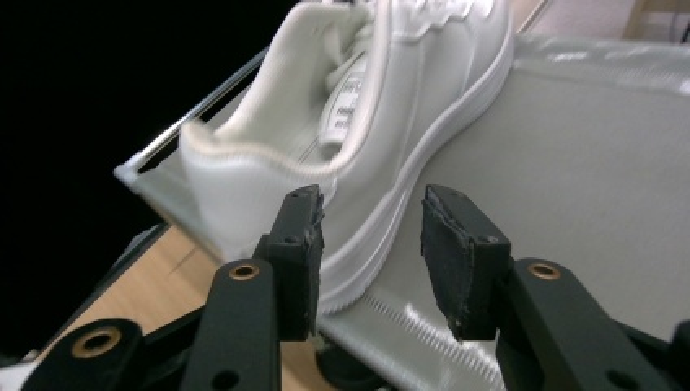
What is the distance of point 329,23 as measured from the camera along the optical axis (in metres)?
0.18

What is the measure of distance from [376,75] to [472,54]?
3.91 inches

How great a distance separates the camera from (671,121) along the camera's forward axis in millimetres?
200

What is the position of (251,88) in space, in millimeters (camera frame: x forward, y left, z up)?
(178, 47, 54)

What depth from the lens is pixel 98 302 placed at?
48.3 centimetres

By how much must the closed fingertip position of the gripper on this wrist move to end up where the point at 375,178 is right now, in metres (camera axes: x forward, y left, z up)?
(0.039, -0.004, 0.014)

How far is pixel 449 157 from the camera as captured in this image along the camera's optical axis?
0.743 feet

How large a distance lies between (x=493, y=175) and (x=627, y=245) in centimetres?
7.2

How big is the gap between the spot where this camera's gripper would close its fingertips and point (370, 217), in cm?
5.7

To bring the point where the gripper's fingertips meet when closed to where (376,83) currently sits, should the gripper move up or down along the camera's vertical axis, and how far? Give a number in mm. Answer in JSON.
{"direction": "up", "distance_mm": 51}

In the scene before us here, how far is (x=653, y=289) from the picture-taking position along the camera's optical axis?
154 millimetres

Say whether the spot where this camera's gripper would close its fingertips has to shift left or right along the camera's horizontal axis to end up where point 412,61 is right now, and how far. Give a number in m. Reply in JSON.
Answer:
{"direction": "right", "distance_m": 0.019}

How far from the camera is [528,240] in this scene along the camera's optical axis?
183mm

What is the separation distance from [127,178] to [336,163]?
0.823 ft

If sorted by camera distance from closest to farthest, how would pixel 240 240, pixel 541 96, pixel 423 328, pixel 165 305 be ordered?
pixel 240 240
pixel 423 328
pixel 541 96
pixel 165 305

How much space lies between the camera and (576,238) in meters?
0.17

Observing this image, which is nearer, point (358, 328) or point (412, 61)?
point (412, 61)

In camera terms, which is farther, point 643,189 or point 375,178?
point 643,189

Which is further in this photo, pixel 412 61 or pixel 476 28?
pixel 476 28

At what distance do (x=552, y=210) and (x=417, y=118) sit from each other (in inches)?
3.44

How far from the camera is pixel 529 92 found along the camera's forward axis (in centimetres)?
24.4

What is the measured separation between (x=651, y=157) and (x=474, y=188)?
0.09 m

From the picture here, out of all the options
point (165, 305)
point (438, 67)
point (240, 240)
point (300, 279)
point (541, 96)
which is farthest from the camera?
point (165, 305)

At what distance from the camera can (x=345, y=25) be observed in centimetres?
19.1

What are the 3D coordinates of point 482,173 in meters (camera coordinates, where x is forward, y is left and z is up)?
(0.213, -0.083, 0.013)

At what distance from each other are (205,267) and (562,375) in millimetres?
477

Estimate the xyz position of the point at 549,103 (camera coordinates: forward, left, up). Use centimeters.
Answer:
(23.3, -13.6, 6.1)
